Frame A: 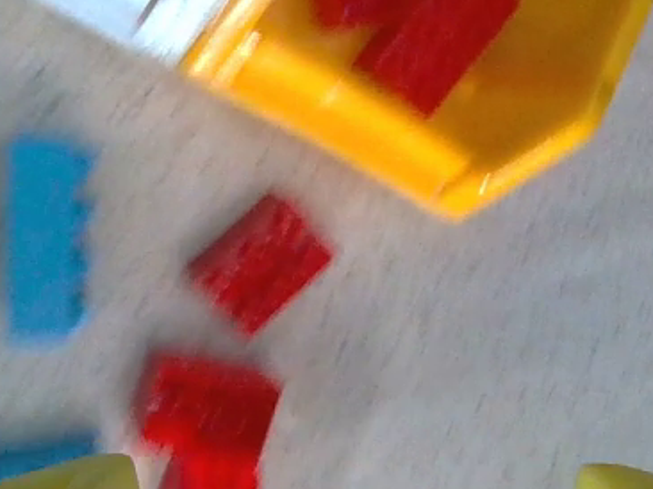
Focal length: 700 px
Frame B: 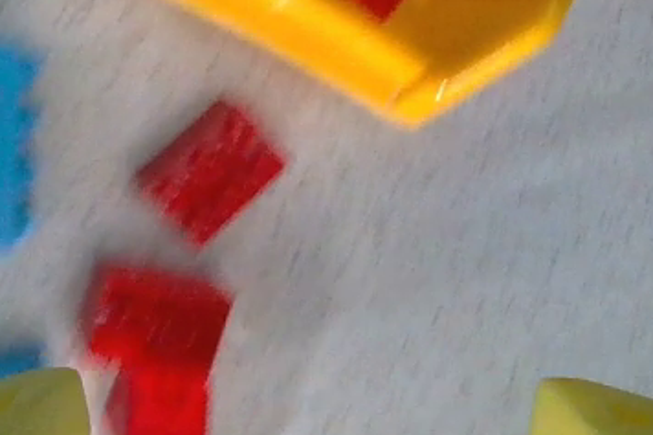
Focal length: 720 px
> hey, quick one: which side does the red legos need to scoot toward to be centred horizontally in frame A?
right
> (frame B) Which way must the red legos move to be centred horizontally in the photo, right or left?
right
